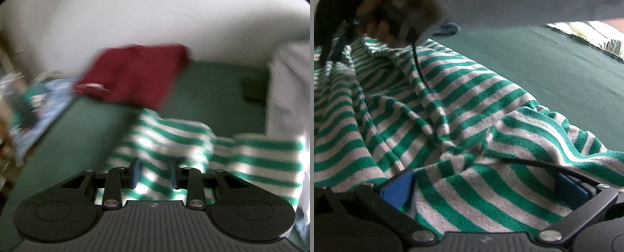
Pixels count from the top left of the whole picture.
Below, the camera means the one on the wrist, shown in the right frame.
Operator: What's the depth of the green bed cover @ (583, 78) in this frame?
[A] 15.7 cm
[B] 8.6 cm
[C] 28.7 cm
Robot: C
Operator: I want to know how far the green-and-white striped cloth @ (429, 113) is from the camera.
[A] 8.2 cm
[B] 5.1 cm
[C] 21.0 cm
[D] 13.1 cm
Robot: C
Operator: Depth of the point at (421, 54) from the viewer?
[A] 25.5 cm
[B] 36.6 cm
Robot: A
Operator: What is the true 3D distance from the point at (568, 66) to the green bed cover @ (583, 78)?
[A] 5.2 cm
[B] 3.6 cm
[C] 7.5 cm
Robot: B
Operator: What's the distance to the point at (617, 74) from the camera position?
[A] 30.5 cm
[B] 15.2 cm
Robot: A
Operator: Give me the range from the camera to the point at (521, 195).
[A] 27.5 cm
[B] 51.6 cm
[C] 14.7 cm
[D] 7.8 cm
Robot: C
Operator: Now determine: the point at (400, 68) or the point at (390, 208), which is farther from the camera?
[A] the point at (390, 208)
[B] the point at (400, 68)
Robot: B
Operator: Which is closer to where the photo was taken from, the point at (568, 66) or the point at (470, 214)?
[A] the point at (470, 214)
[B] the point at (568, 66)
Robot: A
